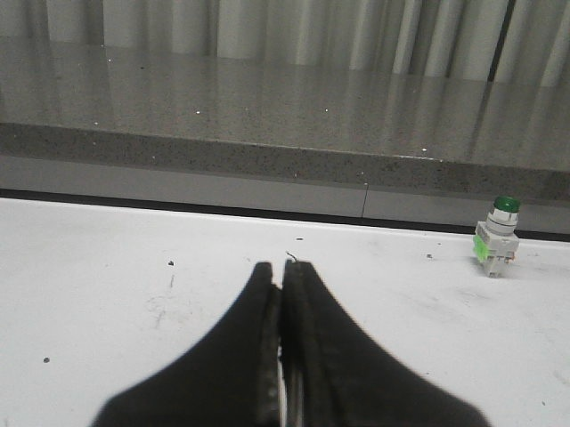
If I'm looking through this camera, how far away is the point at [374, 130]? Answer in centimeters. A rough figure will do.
59 cm
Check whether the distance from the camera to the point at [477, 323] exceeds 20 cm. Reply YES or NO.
YES
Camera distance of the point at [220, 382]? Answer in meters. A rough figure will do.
0.06 m
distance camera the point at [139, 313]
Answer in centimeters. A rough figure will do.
37 cm
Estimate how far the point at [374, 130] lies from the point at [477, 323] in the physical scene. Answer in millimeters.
285 mm
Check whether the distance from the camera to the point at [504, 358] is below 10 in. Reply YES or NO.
NO
